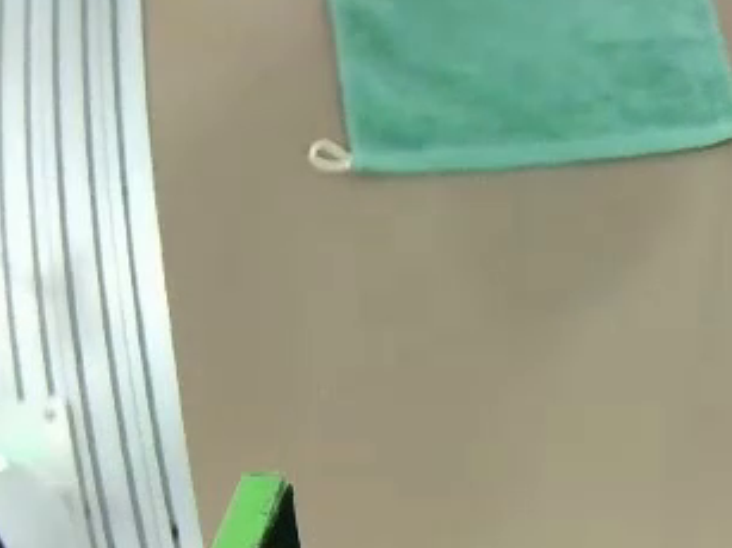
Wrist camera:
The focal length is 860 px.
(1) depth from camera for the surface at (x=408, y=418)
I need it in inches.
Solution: About 24.6 in
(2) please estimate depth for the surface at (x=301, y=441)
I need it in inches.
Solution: About 24.2 in
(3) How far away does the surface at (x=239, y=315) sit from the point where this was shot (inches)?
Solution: About 24.6 in
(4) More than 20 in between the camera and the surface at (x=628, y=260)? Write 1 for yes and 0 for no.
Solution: 1
